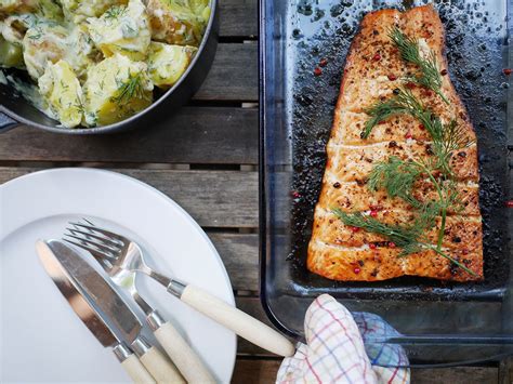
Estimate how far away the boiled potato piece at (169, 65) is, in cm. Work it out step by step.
Edge pixels: (148, 54), (195, 54)
Physical size ≈ 3.5 cm
Apparent size = 195 − 148 = 47 px
Focal length ≈ 600 px
Distance = focal length × physical size ÷ apparent size = 600 × 3.5 ÷ 47 = 44.7 cm
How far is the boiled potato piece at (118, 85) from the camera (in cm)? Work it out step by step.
Edge pixels: (117, 53), (117, 122)
Physical size ≈ 5.1 cm
Apparent size = 122 − 53 = 69 px
Distance = focal length × physical size ÷ apparent size = 600 × 5.1 ÷ 69 = 44.3 cm
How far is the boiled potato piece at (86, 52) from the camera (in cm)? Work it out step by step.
Edge pixels: (78, 24), (83, 81)
Physical size ≈ 4.4 cm
Apparent size = √((83 − 78)² + (81 − 24)²) = 57 px
Distance = focal length × physical size ÷ apparent size = 600 × 4.4 ÷ 57 = 46.3 cm
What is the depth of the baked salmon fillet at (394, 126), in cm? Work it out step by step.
Edge pixels: (392, 8), (390, 279)
Physical size ≈ 23.6 cm
Apparent size = √((392 − 390)² + (279 − 8)²) = 271 px
Distance = focal length × physical size ÷ apparent size = 600 × 23.6 ÷ 271 = 52.3 cm
